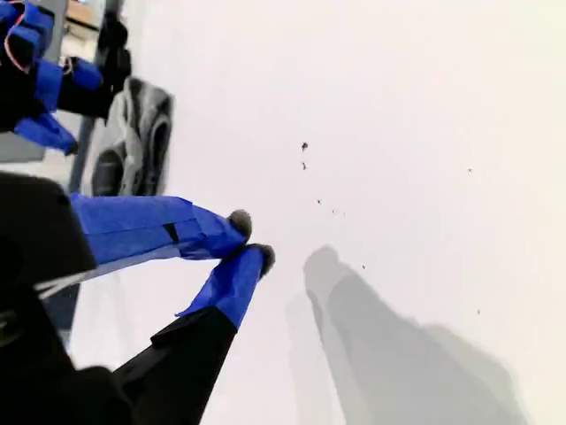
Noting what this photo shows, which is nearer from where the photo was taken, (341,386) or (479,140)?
(479,140)

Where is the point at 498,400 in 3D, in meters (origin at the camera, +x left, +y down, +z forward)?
(-0.049, 0.044, 0.093)

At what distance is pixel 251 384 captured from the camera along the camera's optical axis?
18.0 centimetres

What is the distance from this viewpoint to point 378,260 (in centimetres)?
12.9

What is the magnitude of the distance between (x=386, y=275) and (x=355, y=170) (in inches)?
1.55

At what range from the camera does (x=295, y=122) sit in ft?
0.59

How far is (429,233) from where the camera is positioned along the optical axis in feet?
0.38

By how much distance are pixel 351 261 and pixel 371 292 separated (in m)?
0.01

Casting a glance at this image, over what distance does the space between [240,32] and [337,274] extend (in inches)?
6.63

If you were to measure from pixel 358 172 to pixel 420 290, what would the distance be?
47mm

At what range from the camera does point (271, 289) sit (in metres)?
0.18

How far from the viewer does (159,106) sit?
0.35 meters

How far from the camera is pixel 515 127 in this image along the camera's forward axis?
0.10 meters

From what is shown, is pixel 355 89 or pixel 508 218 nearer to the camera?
pixel 508 218

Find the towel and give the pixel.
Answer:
[133, 146]

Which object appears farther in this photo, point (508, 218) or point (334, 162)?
point (334, 162)

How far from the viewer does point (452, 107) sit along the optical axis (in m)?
0.11

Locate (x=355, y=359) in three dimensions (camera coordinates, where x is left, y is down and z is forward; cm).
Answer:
(-2.3, 4.8, 13.1)
